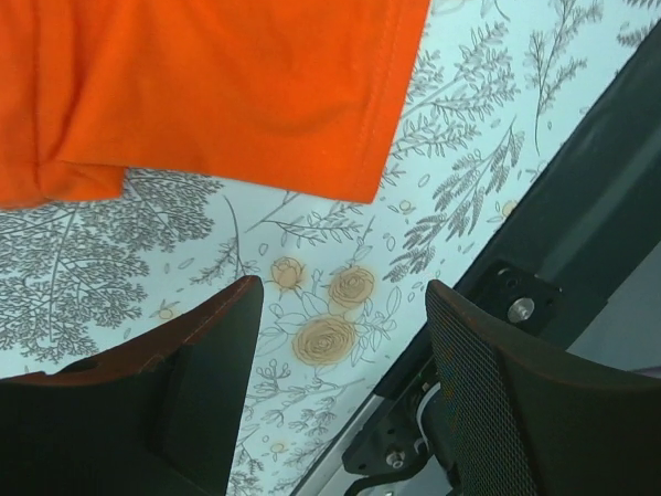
<question>From the wrist camera view, is the orange cloth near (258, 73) on the gripper's left side? Return a boolean.</question>
<answer>True</answer>
<question>Would a 4 cm advance of the TCP along its approach vector fall short of the orange cloth? Return a boolean.</question>
<answer>True</answer>
